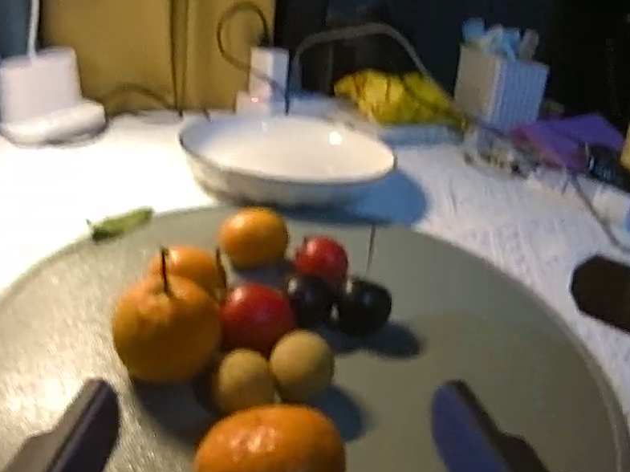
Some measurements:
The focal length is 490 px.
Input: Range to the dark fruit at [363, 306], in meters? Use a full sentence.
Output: The estimated depth of the dark fruit at [363, 306] from the camera is 0.222 m.
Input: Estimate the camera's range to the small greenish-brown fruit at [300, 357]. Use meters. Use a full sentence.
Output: From the lens, the small greenish-brown fruit at [300, 357] is about 0.182 m away.
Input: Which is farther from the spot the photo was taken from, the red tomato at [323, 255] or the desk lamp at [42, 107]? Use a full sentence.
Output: Comparing the red tomato at [323, 255] with the desk lamp at [42, 107], the object at greater depth is the desk lamp.
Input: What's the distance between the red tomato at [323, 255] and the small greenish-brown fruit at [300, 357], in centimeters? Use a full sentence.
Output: The segment joining the red tomato at [323, 255] and the small greenish-brown fruit at [300, 357] has a length of 7.9 cm.
